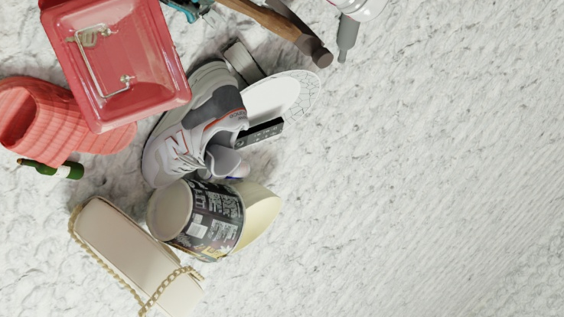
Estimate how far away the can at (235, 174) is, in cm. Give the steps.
Edge pixels: (197, 176), (250, 164)
Real size parallel to the image plane ~ 8.9 cm
Size in the image = sqrt((250 - 197)**2 + (176 - 164)**2) = 54 px
Focal length ~ 700 px
Depth = focal length * real size / size in the image = 700 * 8.9 / 54 = 115.4 cm
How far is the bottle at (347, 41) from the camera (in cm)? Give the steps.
Edge pixels: (350, 17), (342, 63)
Real size parallel to the image plane ~ 7.2 cm
Size in the image = sqrt((350 - 342)**2 + (63 - 17)**2) = 47 px
Depth = focal length * real size / size in the image = 700 * 7.2 / 47 = 107.2 cm
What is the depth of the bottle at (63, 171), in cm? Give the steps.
Edge pixels: (16, 160), (84, 172)
Real size parallel to the image plane ~ 9.3 cm
Size in the image = sqrt((84 - 16)**2 + (172 - 160)**2) = 69 px
Depth = focal length * real size / size in the image = 700 * 9.3 / 69 = 94.3 cm
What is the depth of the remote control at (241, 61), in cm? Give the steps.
Edge pixels: (227, 42), (257, 81)
Real size parallel to the image plane ~ 7.1 cm
Size in the image = sqrt((257 - 227)**2 + (81 - 42)**2) = 49 px
Depth = focal length * real size / size in the image = 700 * 7.1 / 49 = 101.4 cm
